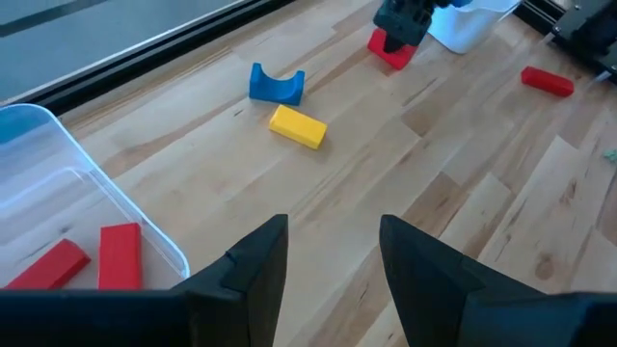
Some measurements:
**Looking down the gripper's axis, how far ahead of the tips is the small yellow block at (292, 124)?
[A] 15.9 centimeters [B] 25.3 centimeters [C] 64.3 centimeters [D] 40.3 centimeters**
B

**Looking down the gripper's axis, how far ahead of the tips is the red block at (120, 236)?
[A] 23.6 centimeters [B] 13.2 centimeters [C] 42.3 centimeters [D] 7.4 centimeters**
B

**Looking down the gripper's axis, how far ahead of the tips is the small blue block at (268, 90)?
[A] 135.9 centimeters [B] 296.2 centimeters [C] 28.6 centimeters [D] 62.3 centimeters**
C

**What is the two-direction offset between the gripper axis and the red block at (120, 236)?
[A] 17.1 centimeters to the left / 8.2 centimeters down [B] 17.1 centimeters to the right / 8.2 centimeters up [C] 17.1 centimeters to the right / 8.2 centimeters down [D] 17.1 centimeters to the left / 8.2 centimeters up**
A

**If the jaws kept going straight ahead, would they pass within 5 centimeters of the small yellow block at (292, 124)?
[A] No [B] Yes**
B

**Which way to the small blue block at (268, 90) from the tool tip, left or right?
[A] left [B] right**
A

